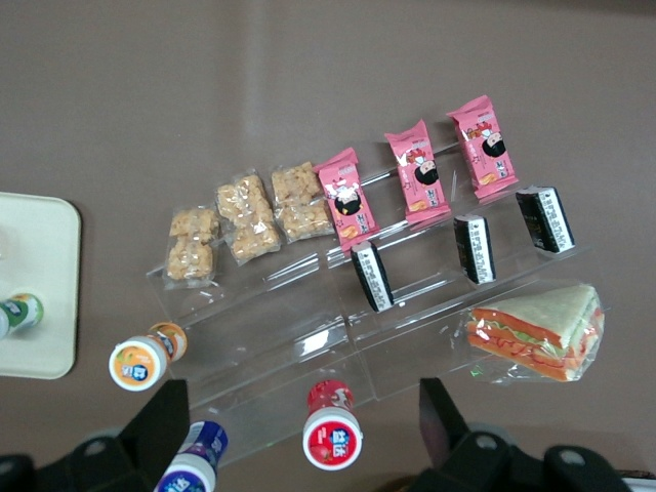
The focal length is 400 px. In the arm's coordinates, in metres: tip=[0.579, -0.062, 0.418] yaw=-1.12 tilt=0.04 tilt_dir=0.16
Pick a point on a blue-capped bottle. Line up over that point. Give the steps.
Blue-capped bottle: pixel (190, 472)
Going straight down, the gripper lands at: (324, 257)
Gap right in the picture ≈ -0.123 m
Gap up in the picture ≈ -0.171 m
Picture right, in the arm's axes = (cos(yaw), sin(yaw)) = (cos(-1.12), sin(-1.12)) = (0.436, -0.900)
Picture up, in the arm's axes = (-sin(yaw), cos(yaw)) = (0.900, 0.436)
Move = gap right × picture right + gap up × picture up = -0.123 × (0.436, -0.900) + (-0.171) × (0.900, 0.436) = (-0.208, 0.036) m
New position = tip + move = (0.579, -0.062) + (-0.208, 0.036) = (0.371, -0.026) m
Distance to move = √((-0.208)² + 0.036²) = 0.211 m
Already lined up (within 0.02 m)? 0.211 ≥ 0.02, so no
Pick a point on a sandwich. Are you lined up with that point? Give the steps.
Sandwich: pixel (547, 332)
Going straight down, the gripper lands at: (324, 257)
Gap right in the picture ≈ 0.199 m
Gap up in the picture ≈ -0.043 m
Picture right, in the arm's axes = (cos(yaw), sin(yaw)) = (cos(-1.12), sin(-1.12)) = (0.436, -0.900)
Picture up, in the arm's axes = (-sin(yaw), cos(yaw)) = (0.900, 0.436)
Move = gap right × picture right + gap up × picture up = 0.199 × (0.436, -0.900) + (-0.043) × (0.900, 0.436) = (0.048, -0.198) m
New position = tip + move = (0.579, -0.062) + (0.048, -0.198) = (0.627, -0.260) m
Distance to move = √(0.048² + (-0.198)²) = 0.204 m
Lined up (within 0.02 m)? 0.204 ≥ 0.02, so no
